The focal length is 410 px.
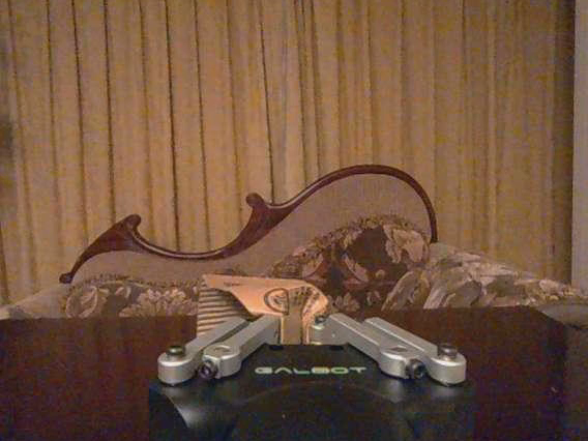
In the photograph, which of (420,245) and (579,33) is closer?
(420,245)

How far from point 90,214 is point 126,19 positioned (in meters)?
1.141

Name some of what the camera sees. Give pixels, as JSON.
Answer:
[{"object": "tan scrap", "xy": [260, 302]}]

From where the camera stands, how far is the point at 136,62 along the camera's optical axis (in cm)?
224.3

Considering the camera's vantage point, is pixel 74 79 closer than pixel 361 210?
No

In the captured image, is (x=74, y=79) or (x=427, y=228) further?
(x=74, y=79)

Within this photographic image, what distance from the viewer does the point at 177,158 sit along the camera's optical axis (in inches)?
91.02

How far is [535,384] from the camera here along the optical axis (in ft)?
1.384

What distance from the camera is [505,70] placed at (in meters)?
2.348

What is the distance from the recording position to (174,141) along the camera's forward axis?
2302mm

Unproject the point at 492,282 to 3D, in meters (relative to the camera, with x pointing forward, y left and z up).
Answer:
(1.198, -0.576, -0.179)

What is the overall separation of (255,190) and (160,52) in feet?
3.117

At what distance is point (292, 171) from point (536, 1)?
66.57 inches

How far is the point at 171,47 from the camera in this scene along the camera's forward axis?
7.386ft

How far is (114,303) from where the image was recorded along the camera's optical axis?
1.532 metres

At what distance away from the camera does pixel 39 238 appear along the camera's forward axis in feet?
7.626

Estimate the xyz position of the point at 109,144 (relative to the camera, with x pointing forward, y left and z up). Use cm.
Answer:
(228.8, 106.8, 44.1)

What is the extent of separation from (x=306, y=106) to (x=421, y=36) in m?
0.762
